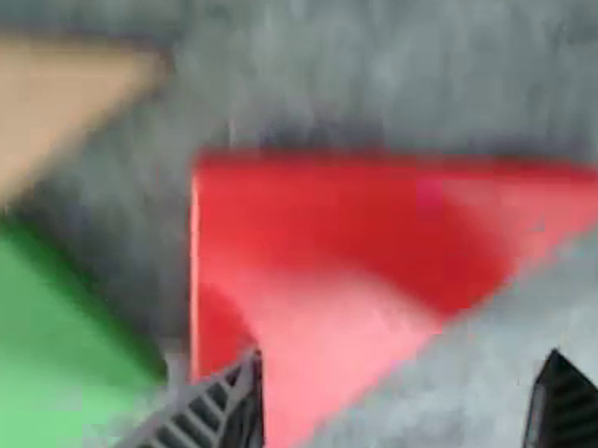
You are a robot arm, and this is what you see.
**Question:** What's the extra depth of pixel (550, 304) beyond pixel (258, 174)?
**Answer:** 0.025 m

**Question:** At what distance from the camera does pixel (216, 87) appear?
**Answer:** 0.106 m

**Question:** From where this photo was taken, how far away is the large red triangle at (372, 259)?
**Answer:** 0.113 m

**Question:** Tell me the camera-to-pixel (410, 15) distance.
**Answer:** 0.105 m

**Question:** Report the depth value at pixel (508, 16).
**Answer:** 0.107 m

